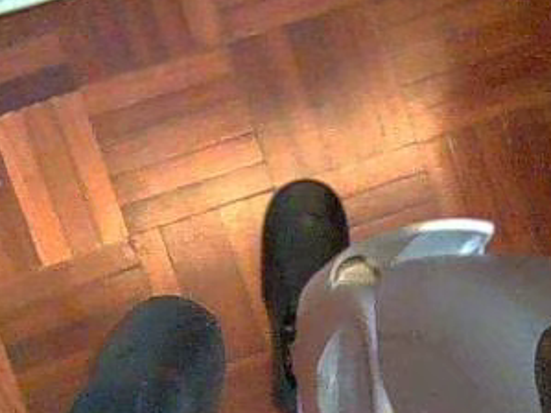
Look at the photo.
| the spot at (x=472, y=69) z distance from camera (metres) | 0.632 |
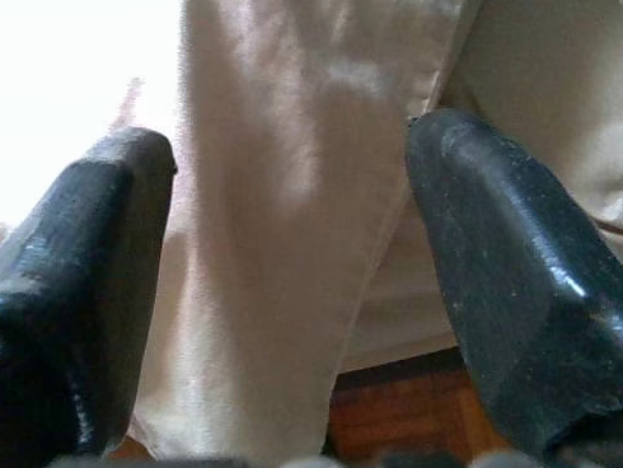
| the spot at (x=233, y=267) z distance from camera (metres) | 0.147 |
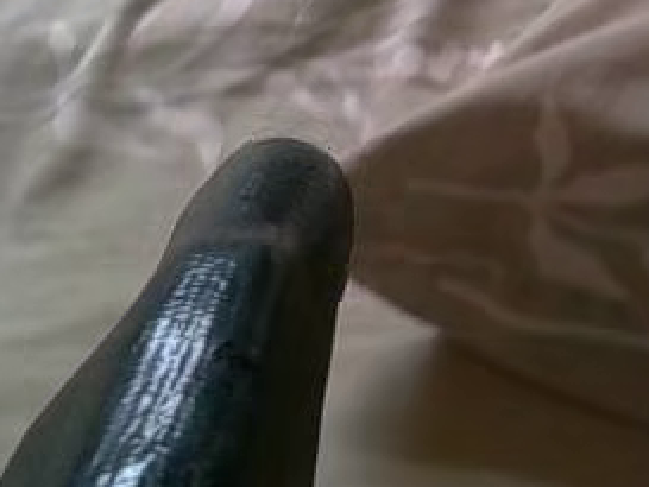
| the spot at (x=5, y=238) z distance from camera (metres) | 0.341 |
